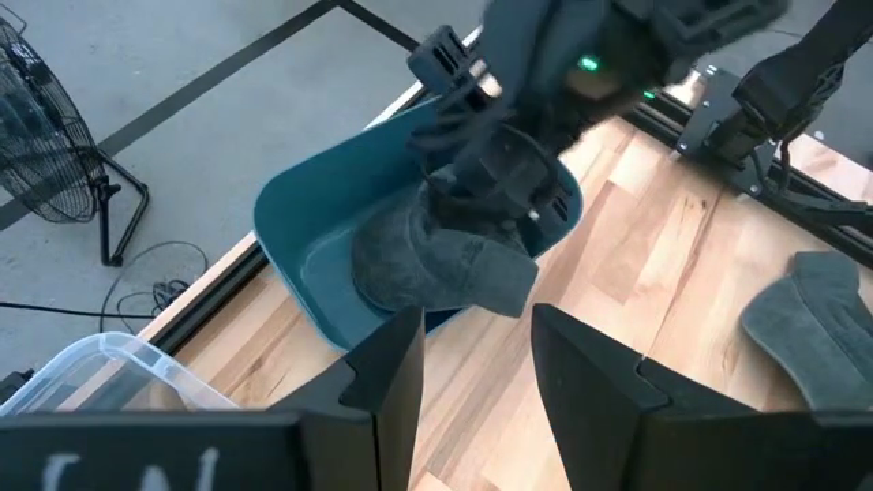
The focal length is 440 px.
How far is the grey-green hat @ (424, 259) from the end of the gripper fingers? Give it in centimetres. 26.0 cm
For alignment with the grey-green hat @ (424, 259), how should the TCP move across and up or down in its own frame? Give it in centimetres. 2.4 cm left; 7.7 cm down
